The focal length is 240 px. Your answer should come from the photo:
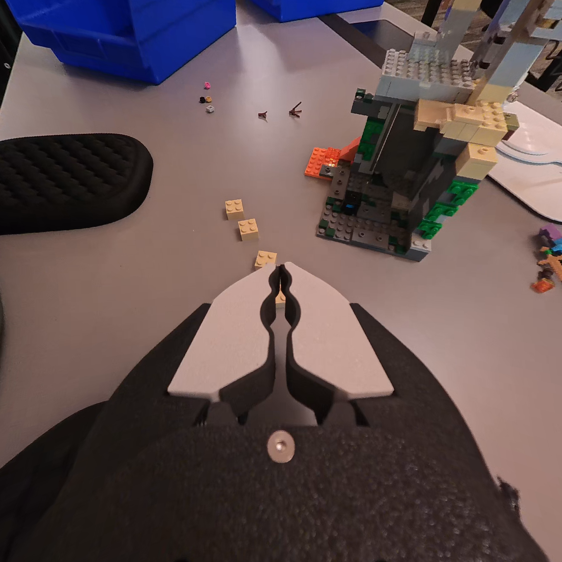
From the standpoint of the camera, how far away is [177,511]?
0.135ft

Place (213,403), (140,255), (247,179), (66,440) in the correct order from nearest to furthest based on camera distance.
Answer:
(213,403), (66,440), (140,255), (247,179)

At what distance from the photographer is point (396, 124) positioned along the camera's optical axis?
8.37 inches

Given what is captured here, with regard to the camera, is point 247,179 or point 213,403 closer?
point 213,403

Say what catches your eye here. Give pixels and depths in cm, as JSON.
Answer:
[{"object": "grey-green lego build", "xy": [404, 170], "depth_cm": 24.4}]

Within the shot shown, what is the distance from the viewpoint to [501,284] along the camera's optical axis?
203 mm

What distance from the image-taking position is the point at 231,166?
0.271 meters

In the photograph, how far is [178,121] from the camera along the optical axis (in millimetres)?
312

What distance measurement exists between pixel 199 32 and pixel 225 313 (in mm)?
527

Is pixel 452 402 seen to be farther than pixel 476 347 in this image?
No

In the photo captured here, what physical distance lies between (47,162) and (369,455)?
35.4cm

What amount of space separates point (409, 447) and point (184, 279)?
0.623ft

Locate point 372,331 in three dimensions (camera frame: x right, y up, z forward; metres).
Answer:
(0.032, -0.018, 0.083)

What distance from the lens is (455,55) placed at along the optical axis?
0.420 m

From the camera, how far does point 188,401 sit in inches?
2.43

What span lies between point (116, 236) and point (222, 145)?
163mm

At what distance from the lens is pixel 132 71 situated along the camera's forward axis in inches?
13.54

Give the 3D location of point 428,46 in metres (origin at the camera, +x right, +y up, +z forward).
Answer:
(0.111, 0.177, 0.178)
